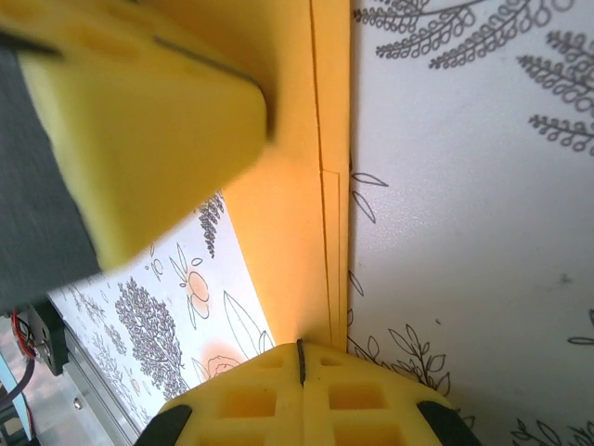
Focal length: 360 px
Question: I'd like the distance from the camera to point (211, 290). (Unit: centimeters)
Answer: 11.4 centimeters

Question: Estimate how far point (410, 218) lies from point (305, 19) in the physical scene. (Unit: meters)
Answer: 0.039 meters

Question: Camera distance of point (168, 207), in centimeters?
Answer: 6.2 centimeters

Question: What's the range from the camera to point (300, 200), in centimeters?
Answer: 7.6 centimeters

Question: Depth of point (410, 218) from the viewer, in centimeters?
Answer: 6.4 centimeters

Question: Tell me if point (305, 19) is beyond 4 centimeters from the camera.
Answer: Yes

